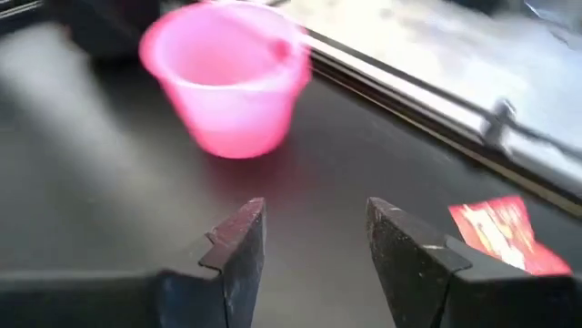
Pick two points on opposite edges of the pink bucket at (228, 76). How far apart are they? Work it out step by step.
Physical size ≈ 16.1 cm
Opposite edges: (176, 111), (298, 26)
Size in the image = √((298 - 176)² + (111 - 26)²) = 149 px
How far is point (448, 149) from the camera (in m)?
0.37
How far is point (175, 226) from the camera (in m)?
0.30
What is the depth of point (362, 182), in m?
0.33
